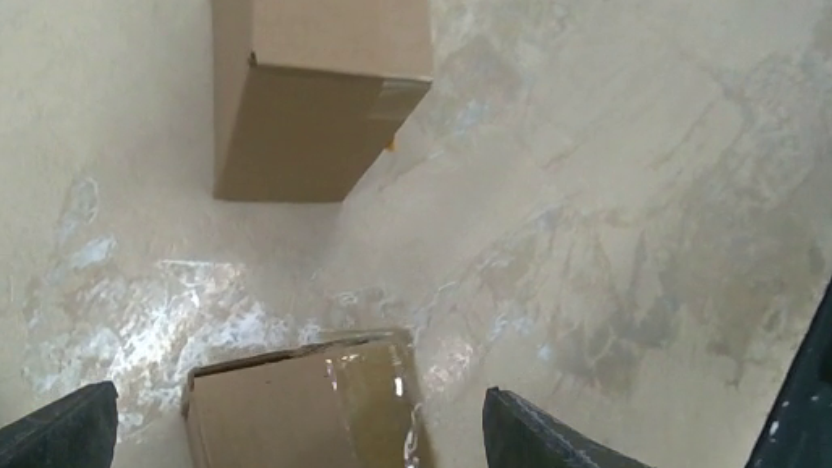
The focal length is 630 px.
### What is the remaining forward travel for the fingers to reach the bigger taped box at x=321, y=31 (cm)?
About 11.4 centimeters, forward only.

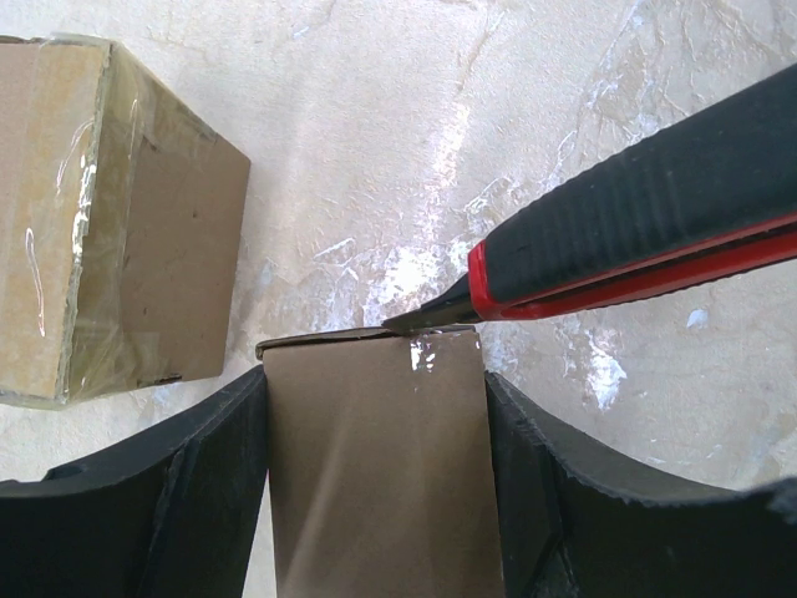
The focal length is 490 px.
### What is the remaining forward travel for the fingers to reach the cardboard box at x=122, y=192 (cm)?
About 5.2 centimeters, forward only.

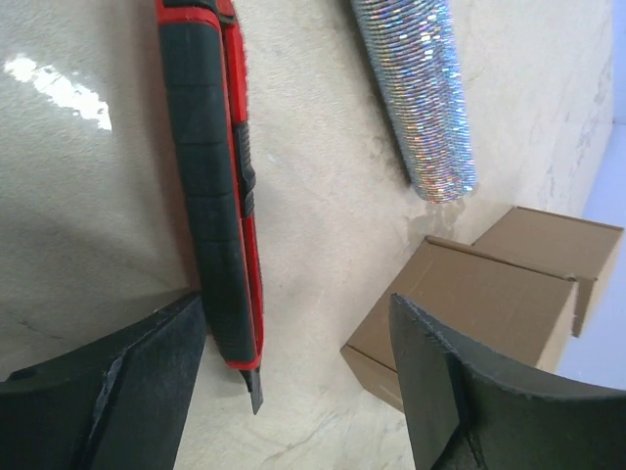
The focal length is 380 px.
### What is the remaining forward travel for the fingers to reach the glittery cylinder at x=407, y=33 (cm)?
About 9.5 centimeters, forward only.

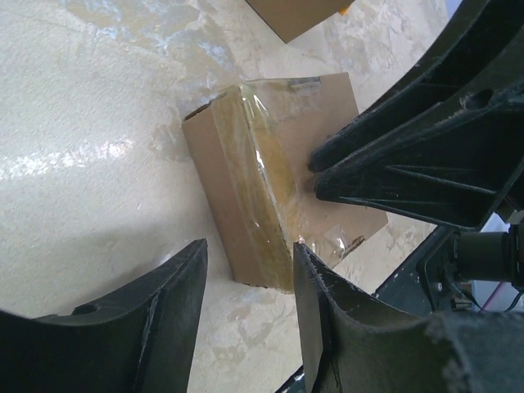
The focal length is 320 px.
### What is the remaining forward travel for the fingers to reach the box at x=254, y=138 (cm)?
About 4.7 centimeters, forward only.

